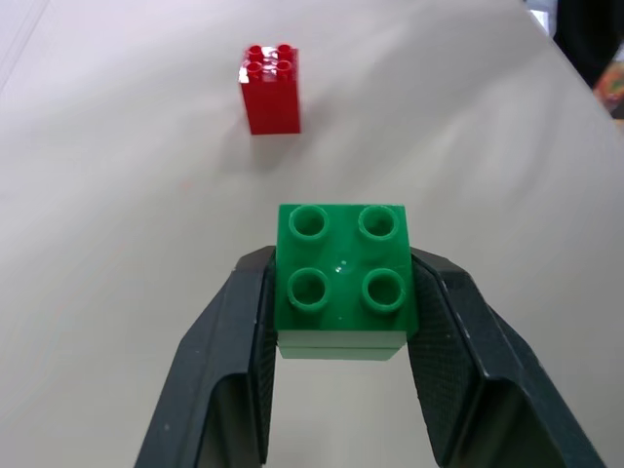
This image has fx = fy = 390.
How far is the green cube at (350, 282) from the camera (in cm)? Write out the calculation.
Actual size: about 2.9 cm
Endpoints: (276, 282), (412, 282)
Size in the image = 412 - 276 = 136 px
Depth = focal length * actual size / size in the image = 390 * 2.9 / 136 = 8.3 cm
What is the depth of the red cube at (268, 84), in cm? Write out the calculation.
Actual size: about 5.1 cm
Endpoints: (267, 46), (270, 134)
Size in the image = sqrt((270 - 267)^2 + (134 - 46)^2) = 88 px
Depth = focal length * actual size / size in the image = 390 * 5.1 / 88 = 22.6 cm
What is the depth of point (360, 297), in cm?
8.1
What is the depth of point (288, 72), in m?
0.210
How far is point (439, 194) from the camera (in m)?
0.204
